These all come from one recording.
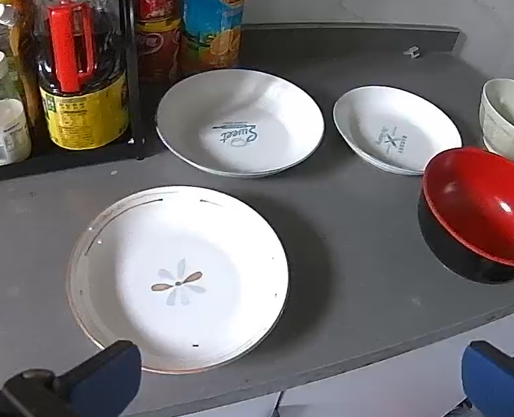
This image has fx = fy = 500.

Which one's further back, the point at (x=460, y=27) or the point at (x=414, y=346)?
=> the point at (x=460, y=27)
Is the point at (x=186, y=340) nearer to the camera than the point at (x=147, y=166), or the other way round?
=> the point at (x=186, y=340)
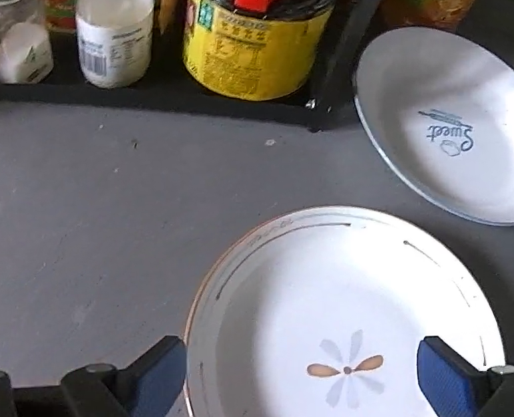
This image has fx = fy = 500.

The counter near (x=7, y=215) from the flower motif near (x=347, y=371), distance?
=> 0.240 metres
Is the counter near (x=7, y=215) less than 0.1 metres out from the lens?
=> nope
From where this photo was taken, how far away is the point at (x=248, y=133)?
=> 0.367 metres
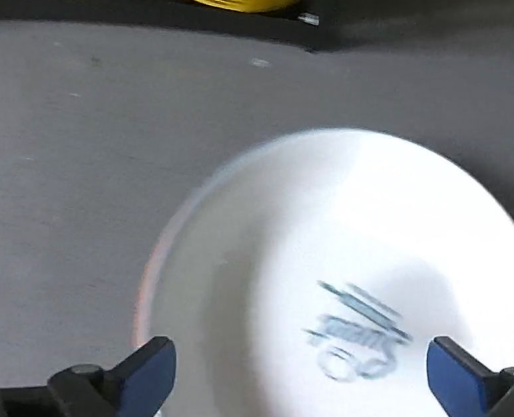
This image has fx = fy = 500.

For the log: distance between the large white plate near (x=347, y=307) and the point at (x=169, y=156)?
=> 0.121 metres
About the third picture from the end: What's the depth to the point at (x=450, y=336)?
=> 0.488 metres
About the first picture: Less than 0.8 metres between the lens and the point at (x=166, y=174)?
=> yep
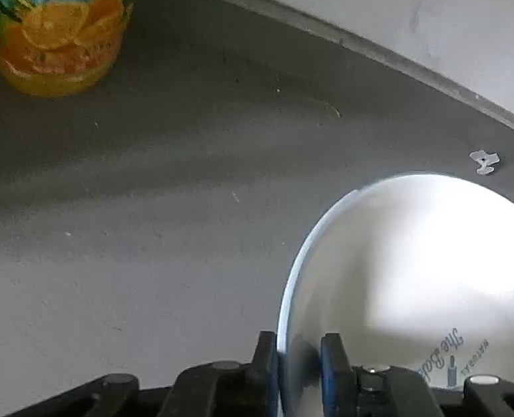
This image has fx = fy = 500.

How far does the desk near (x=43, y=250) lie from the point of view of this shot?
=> 0.233 metres
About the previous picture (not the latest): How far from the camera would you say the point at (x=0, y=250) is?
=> 0.225 metres
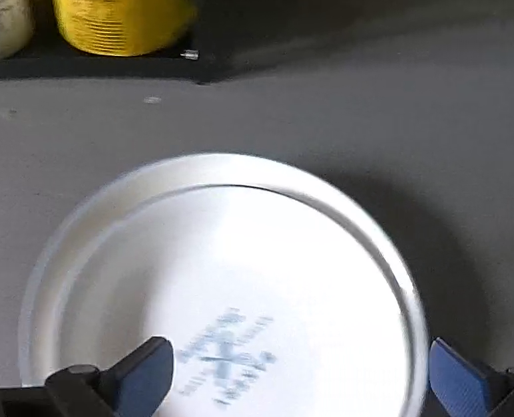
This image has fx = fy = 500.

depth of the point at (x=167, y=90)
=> 0.337 metres
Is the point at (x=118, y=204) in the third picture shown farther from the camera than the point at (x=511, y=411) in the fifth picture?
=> yep
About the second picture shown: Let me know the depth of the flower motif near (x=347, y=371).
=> 0.289 metres
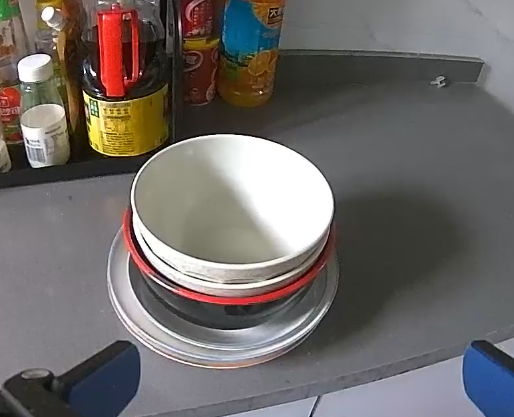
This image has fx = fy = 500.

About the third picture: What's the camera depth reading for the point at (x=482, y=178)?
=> 0.299 metres
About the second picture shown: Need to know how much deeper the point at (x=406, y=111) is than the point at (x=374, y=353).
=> 0.108 metres
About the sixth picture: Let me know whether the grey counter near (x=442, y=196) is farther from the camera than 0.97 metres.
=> nope
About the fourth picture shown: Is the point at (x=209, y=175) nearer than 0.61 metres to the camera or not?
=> yep
